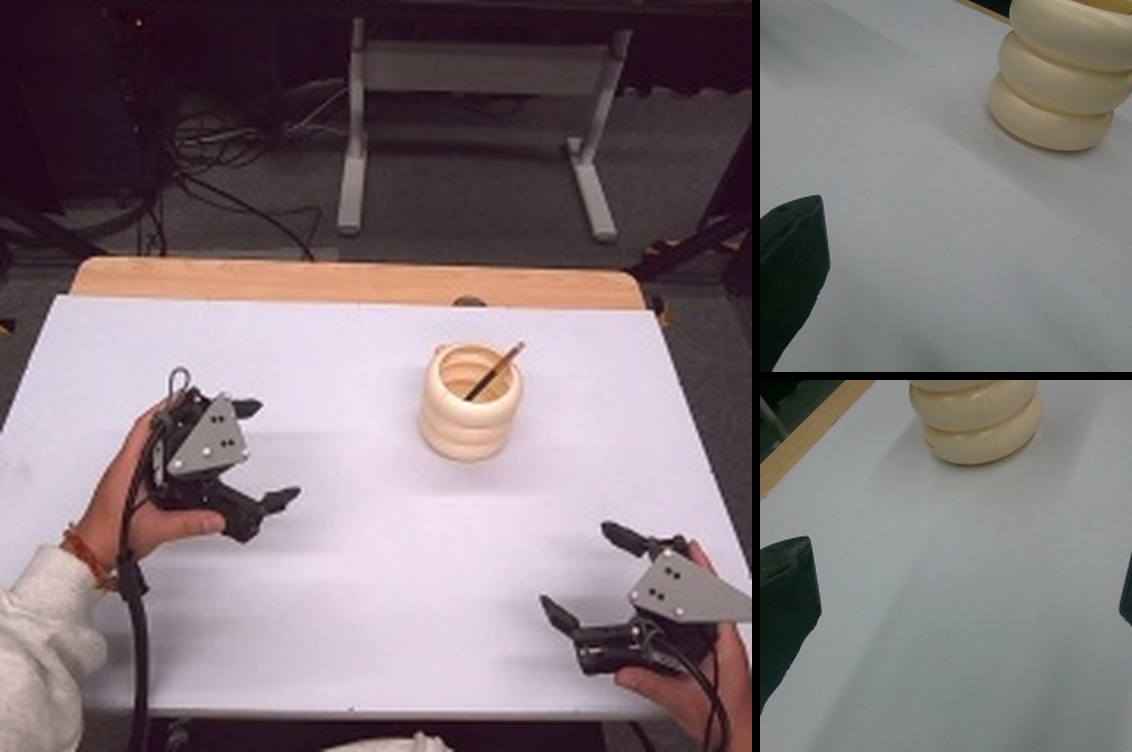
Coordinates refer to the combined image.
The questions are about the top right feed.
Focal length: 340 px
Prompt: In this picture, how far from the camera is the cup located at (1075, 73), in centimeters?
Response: roughly 21.2 cm

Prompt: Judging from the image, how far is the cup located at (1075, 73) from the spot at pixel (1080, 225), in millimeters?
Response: roughly 96 mm

